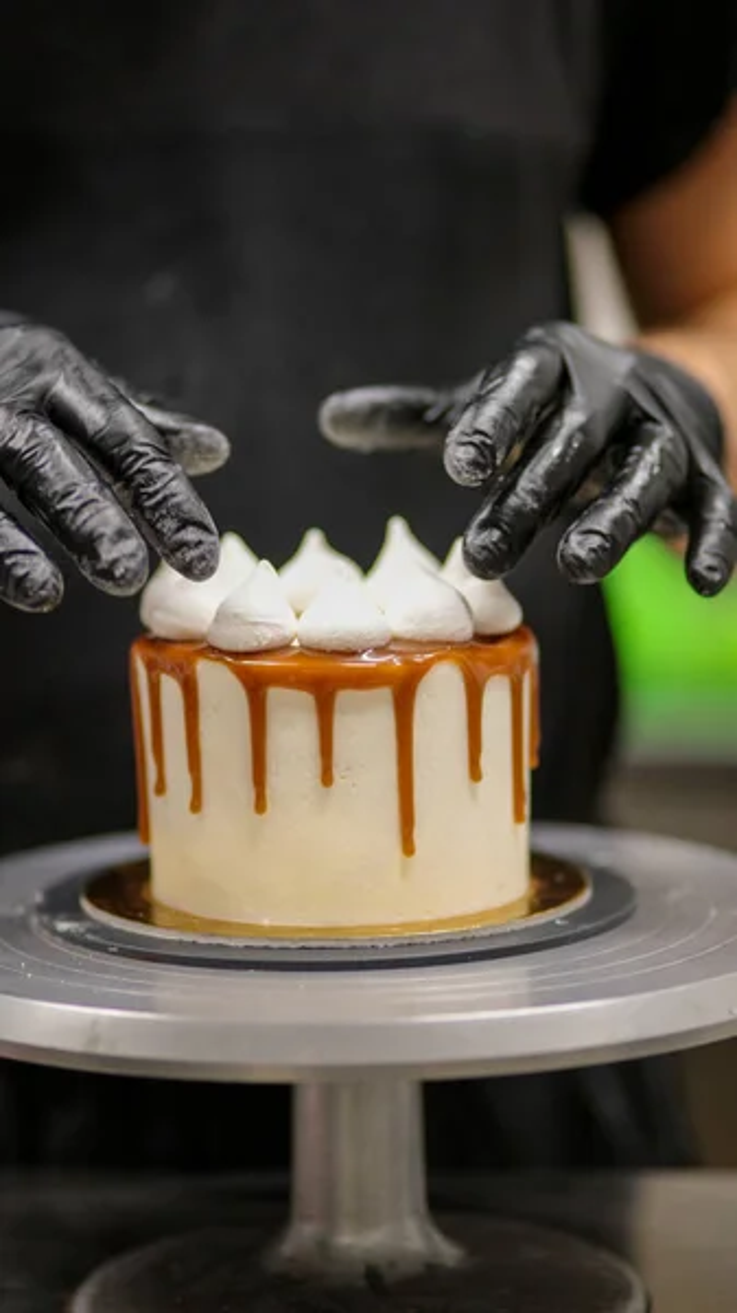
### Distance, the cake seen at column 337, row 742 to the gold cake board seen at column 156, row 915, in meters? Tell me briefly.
Best guess: 0.091 m.

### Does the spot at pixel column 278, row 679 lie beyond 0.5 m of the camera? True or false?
True.

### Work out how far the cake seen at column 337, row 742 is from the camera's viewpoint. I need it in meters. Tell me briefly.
It's 1.016 m away.

